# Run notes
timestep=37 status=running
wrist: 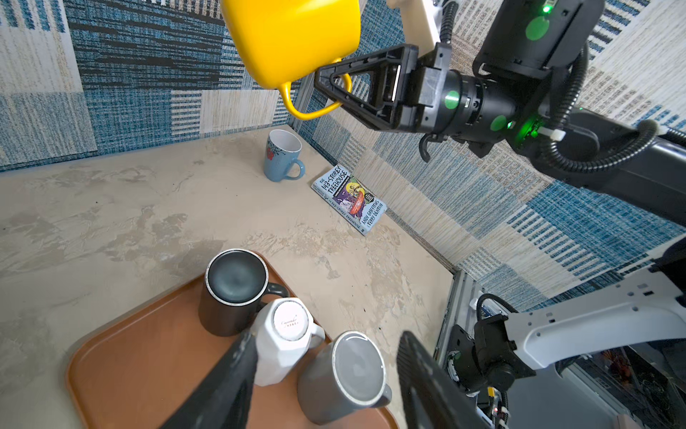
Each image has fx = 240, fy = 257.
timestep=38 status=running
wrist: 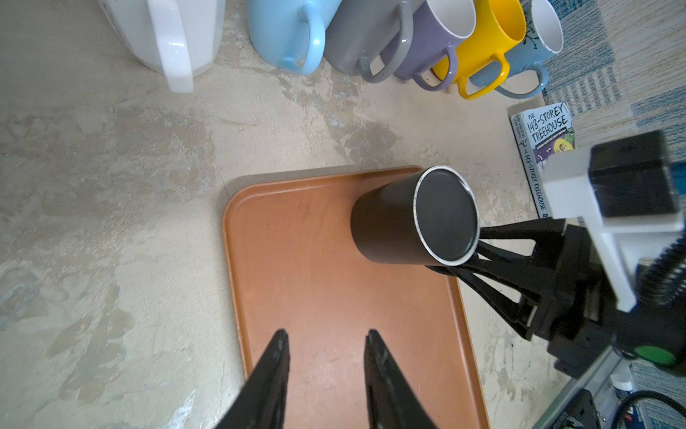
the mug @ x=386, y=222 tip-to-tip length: 122mm
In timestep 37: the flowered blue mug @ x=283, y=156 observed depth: 557mm
